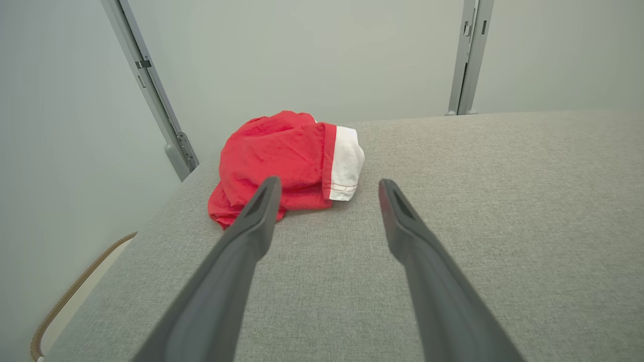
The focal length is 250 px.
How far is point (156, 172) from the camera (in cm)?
74.7
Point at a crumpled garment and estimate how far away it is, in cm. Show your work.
Pixel: (282, 151)
Edge pixels: (219, 181), (359, 145)
Span in the image = sqrt((359 - 219)^2 + (181 - 145)^2) = 145 px
Real span: about 16.8 cm
Distance = focal length * real span / span in the image = 250 * 16.8 / 145 = 29.0 cm
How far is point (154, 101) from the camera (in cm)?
82.8
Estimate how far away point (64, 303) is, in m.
0.45
